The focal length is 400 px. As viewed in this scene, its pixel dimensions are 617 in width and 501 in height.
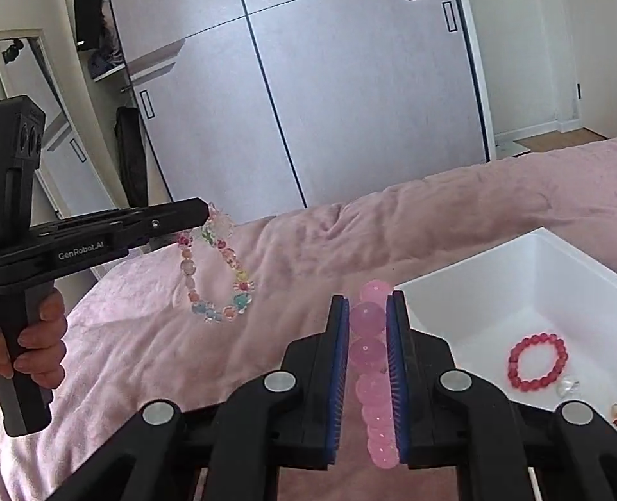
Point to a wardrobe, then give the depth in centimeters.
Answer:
(305, 34), 150.5 centimeters

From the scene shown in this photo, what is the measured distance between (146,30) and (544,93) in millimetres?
2380

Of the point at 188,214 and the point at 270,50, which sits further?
the point at 270,50

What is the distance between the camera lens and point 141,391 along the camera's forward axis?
444 mm

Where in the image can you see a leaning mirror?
(61, 154)

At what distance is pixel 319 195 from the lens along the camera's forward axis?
1863 millimetres

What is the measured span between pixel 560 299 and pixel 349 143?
4.909ft

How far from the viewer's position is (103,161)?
177.6cm

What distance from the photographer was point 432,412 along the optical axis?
7.0cm

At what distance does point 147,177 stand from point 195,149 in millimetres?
334

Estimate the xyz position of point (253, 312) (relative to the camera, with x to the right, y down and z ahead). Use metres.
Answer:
(-0.077, 0.086, 0.532)

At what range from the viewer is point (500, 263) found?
354 mm

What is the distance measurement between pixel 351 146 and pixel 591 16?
1.626 metres

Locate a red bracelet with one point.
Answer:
(539, 361)

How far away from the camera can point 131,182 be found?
1.889 meters

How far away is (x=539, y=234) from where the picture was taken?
343 millimetres

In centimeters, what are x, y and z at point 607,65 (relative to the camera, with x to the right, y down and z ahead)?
(166.3, -102.2, 156.4)

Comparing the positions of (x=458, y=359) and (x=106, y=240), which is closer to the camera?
(x=106, y=240)

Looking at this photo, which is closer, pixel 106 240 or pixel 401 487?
pixel 106 240

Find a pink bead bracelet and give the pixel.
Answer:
(369, 377)

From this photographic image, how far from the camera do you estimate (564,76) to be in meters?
1.973
